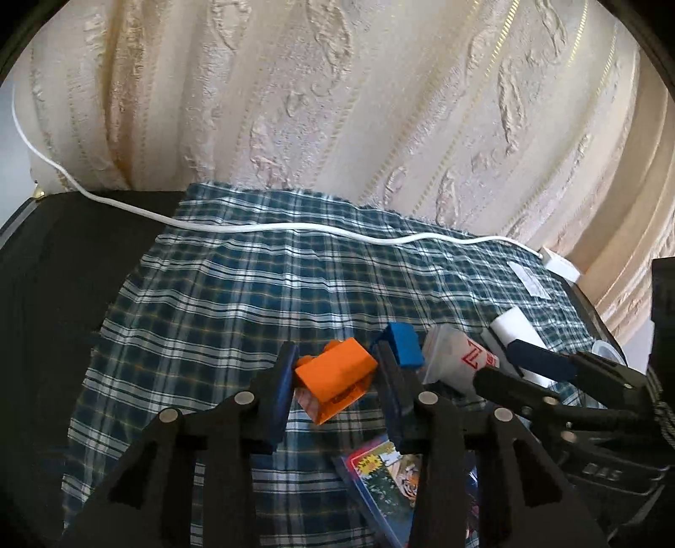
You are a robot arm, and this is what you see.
Input: closest to cam between the packet at 457,358 and the orange toy block at 337,377?
Output: The orange toy block.
Input: Which one is closer up, the plaid cloth at 252,304 or the blue block at 402,345?
Output: The blue block is the nearer one.
Input: Given point 126,350 and the tiger at 388,476, return the one farther from the camera.
Output: Point 126,350 is further.
Input: What's the range from the camera to point 231,69?
Output: Estimated at 0.181 meters.
